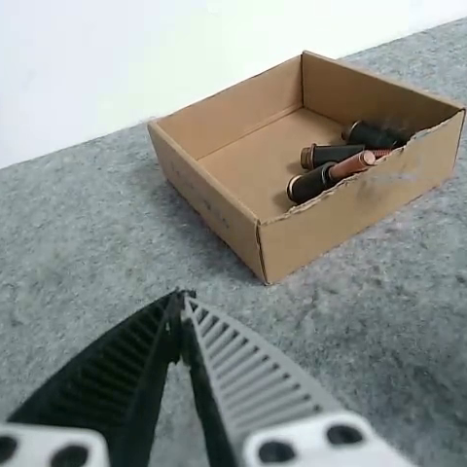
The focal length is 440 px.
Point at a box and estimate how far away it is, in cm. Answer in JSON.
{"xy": [352, 208], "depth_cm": 25.1}
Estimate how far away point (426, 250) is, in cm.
24.9
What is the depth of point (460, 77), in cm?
37.7
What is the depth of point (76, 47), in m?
0.396
